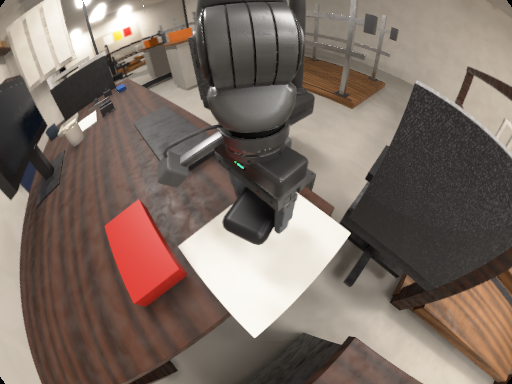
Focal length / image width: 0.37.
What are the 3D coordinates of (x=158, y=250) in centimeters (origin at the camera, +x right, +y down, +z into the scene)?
(-17.2, 10.3, 29.6)

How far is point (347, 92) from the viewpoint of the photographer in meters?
2.294

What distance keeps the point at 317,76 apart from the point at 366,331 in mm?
3406

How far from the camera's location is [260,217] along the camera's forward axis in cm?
26.1

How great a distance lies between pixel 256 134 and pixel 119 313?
1.318 ft

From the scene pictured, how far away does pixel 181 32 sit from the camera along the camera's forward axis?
2.051 meters

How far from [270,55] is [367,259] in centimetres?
112.8

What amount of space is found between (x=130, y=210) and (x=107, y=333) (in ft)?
0.902

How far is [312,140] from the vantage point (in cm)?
172.0

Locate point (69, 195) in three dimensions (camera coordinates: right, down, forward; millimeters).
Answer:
(-671, 13, 450)

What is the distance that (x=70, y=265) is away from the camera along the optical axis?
299 millimetres

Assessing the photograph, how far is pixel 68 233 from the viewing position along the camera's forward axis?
0.357 metres

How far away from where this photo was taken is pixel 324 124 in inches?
74.57

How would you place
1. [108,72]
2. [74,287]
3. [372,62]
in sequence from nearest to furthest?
1. [74,287]
2. [108,72]
3. [372,62]

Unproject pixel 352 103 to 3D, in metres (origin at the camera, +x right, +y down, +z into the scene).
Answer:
(1.256, -1.152, 2.074)

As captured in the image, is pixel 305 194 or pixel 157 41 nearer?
pixel 305 194

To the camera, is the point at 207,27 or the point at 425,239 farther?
the point at 425,239

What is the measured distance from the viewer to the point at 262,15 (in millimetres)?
82

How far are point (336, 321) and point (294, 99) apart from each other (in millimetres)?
1100

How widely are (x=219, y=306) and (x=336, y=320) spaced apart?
891 mm

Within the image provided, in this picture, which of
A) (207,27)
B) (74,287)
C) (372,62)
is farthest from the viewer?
(372,62)

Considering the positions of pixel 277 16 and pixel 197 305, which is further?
pixel 197 305

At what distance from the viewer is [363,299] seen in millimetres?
855
